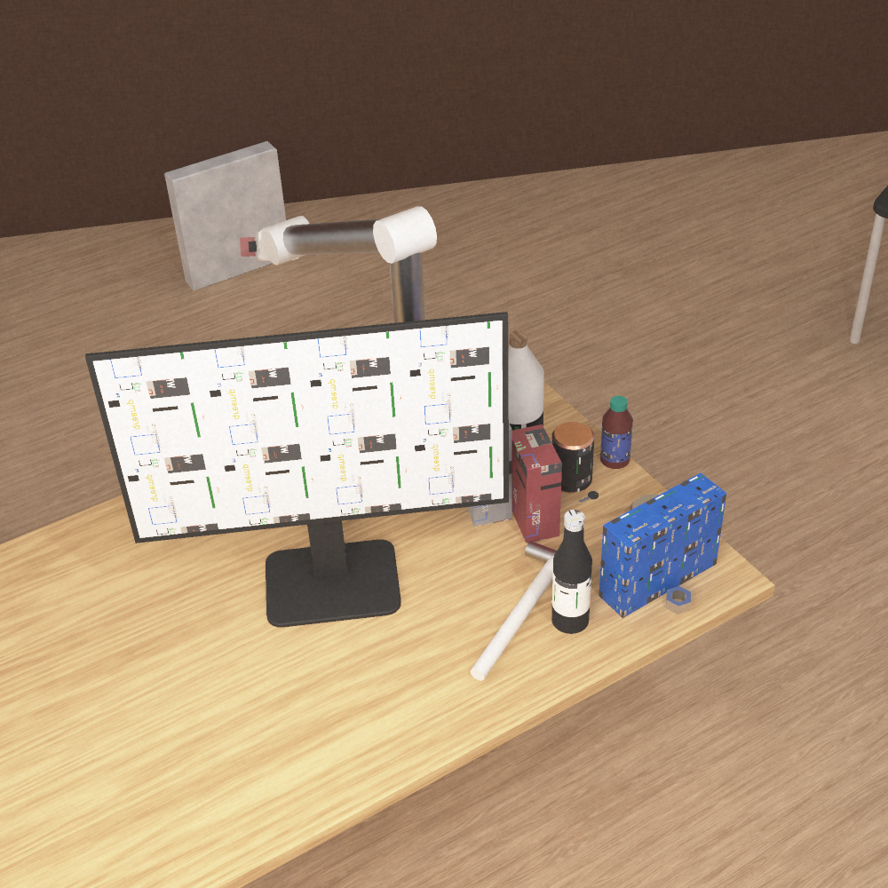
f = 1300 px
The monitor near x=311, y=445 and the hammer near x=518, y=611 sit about 0.43 meters from each other.
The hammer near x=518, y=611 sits 2.08 meters from the camera.
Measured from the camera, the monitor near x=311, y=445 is 1.97 meters away.
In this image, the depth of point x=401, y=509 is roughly 2.08 meters.
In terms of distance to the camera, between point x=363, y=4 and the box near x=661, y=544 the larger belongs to point x=363, y=4.
